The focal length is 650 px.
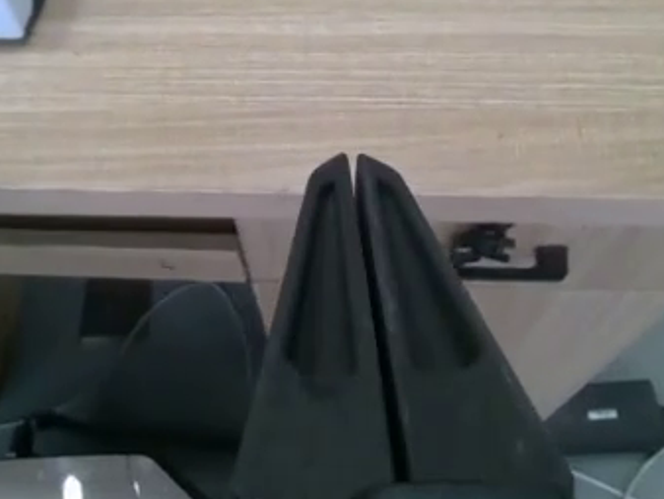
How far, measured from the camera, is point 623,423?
98.3 centimetres

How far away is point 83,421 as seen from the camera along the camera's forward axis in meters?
0.988

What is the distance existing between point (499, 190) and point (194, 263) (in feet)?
0.674

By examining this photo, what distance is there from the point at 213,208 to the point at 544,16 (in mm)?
263

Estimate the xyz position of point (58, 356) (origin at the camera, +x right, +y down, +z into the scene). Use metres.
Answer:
(-0.447, 0.173, 1.034)

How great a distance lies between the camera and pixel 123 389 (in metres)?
1.011

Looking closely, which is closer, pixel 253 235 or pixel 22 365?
pixel 253 235

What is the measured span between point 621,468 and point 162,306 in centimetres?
75.6

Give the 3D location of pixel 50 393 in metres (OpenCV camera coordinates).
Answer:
(-0.447, 0.228, 1.006)

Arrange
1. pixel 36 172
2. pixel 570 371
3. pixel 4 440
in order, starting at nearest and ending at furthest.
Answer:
pixel 36 172 < pixel 570 371 < pixel 4 440

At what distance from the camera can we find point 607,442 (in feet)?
3.203

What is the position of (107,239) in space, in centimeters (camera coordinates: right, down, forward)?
(-14.8, -0.7, 41.7)

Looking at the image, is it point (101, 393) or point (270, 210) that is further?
point (101, 393)

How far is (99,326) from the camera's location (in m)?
1.056

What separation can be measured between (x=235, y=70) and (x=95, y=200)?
0.407 ft

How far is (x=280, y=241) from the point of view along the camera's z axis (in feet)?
1.303

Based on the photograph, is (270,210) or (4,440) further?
(4,440)

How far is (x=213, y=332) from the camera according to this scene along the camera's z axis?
1.056 metres

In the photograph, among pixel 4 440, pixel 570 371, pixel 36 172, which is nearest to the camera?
pixel 36 172

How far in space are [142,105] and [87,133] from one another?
0.038m

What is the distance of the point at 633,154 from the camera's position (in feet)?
1.272

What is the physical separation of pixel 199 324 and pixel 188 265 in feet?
2.105

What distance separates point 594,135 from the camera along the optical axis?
392mm
